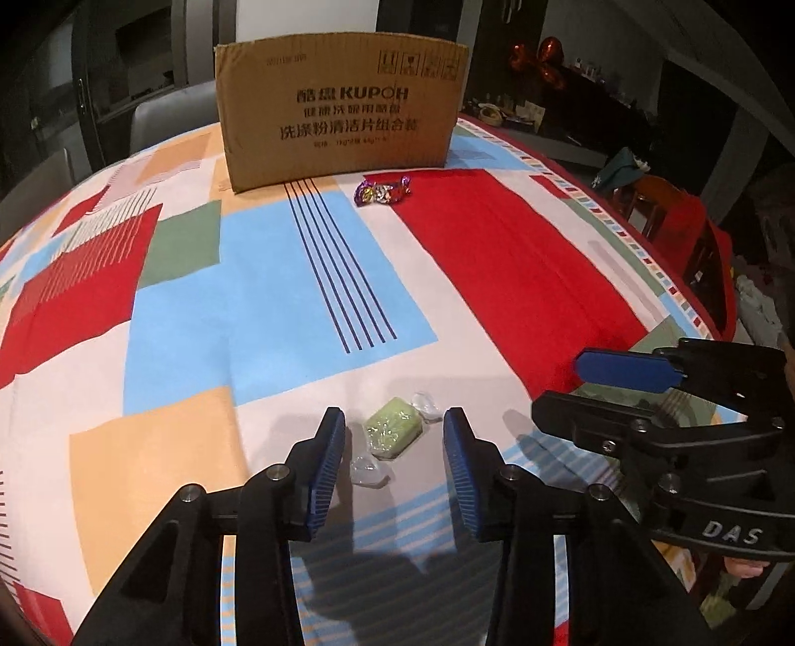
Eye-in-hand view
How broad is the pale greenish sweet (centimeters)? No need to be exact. 3 centimetres
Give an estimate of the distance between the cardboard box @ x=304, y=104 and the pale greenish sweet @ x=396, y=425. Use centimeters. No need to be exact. 26 centimetres
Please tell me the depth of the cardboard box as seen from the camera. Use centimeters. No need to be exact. 20 centimetres
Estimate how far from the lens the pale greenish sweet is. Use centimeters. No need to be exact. 13 centimetres
